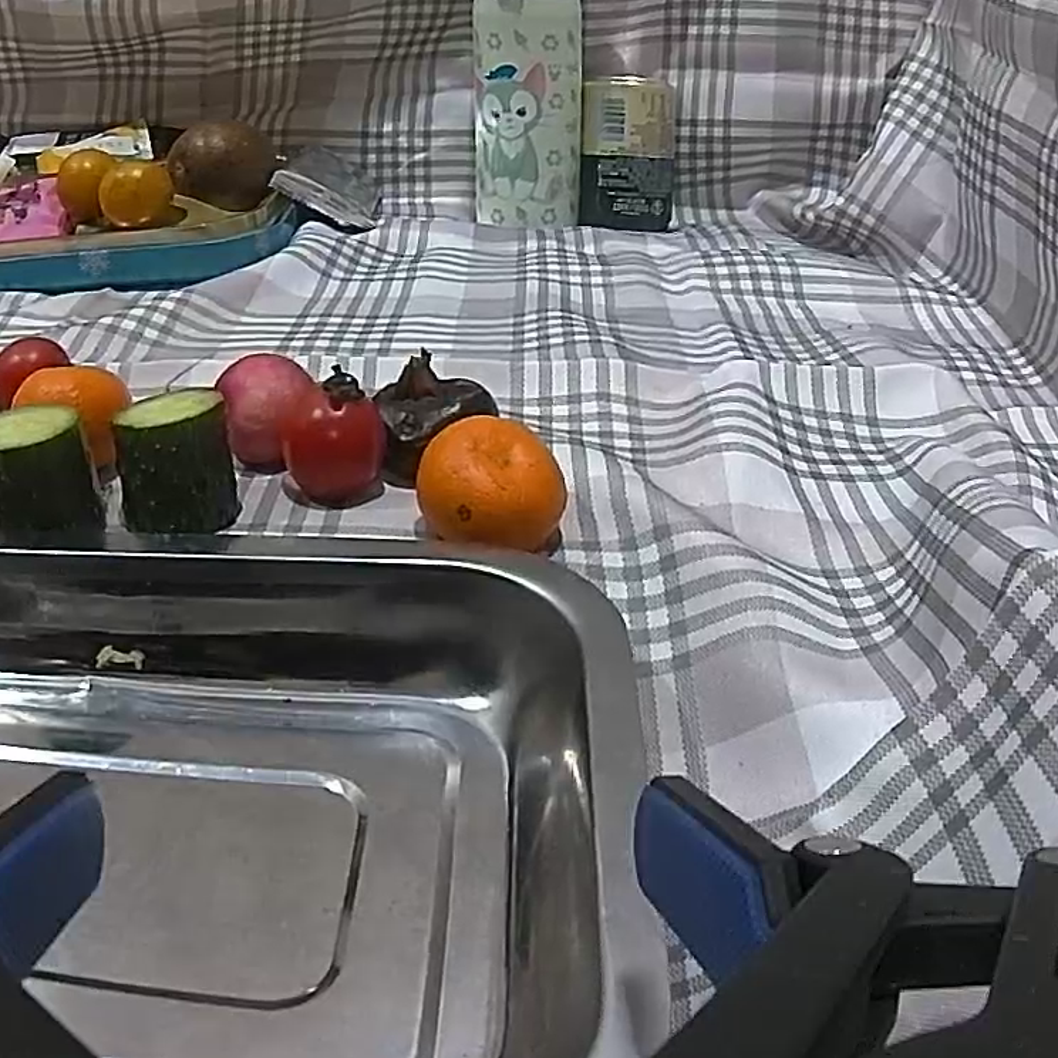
If a crop mistakenly cut the red tomato at x=333, y=437 out of the photo, which half was removed, right or left? Format: JSON
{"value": "left"}
If the camera had to face away from the tray at x=364, y=764, which way would it rotate, left or right? Format: JSON
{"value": "right"}
